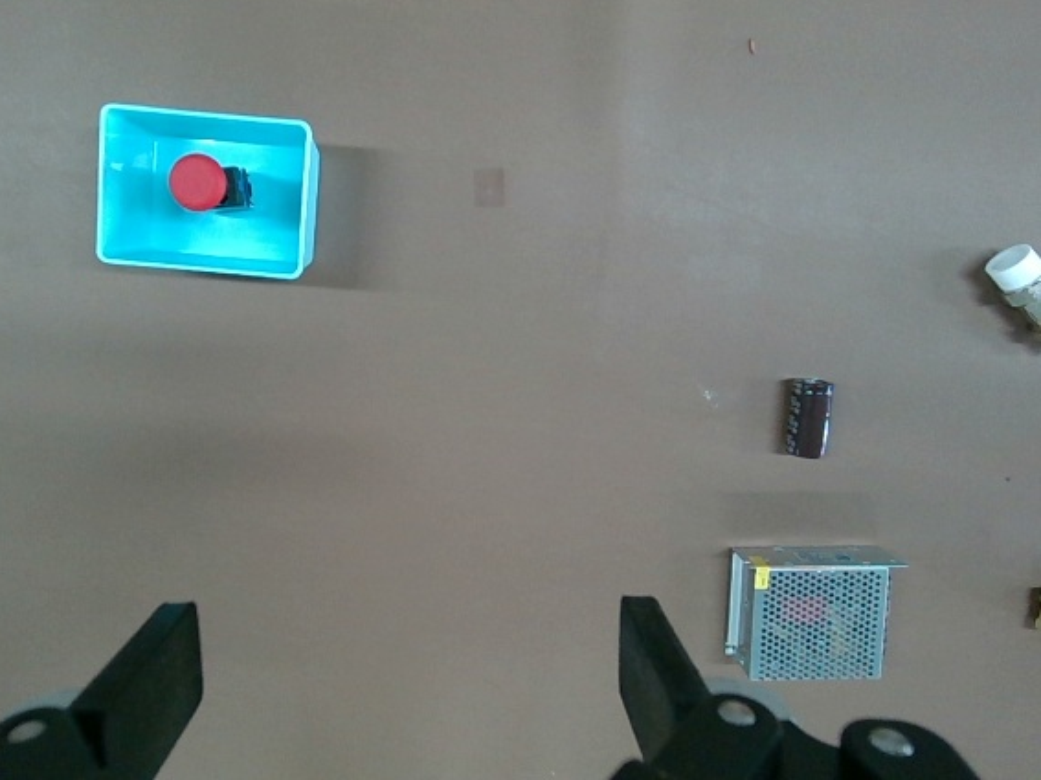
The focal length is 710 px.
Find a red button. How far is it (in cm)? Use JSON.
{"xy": [199, 184], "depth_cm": 47.7}
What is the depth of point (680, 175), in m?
0.562
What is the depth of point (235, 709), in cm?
61.8
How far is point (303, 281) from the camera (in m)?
0.570
